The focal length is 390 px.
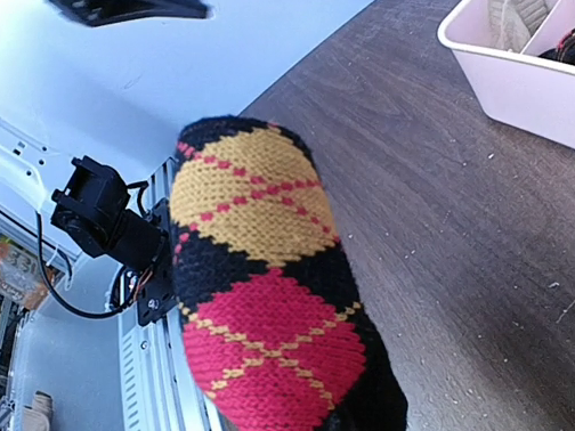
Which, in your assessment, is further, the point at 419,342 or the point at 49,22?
the point at 49,22

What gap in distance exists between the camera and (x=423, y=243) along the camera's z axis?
0.850 feet

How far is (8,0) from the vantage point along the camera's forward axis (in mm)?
402

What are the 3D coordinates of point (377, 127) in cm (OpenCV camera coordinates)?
(8.5, -8.4, 35.7)

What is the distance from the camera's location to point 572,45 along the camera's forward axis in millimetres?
163

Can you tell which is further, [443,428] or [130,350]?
[130,350]

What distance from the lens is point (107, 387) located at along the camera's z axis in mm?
387

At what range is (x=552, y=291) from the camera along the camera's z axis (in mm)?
184

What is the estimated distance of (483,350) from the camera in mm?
194

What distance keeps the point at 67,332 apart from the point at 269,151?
60.1cm

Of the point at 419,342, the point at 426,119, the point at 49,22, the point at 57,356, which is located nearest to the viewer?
the point at 419,342

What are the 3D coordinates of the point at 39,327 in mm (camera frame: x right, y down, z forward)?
(-488, 224, 633)

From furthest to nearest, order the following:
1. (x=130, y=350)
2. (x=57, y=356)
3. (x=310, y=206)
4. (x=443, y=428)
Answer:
(x=57, y=356)
(x=130, y=350)
(x=443, y=428)
(x=310, y=206)

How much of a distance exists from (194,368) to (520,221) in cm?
22.6

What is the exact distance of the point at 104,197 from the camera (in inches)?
15.05

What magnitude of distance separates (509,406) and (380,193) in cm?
19.2

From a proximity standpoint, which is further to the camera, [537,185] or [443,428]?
[537,185]

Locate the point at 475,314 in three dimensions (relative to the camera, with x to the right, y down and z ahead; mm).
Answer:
(112, 60, 209)

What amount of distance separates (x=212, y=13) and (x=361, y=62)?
0.251 meters

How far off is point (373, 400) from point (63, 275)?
748 millimetres

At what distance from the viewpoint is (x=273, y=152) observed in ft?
0.280

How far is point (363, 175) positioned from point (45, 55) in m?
0.501

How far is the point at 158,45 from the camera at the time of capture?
0.527 metres
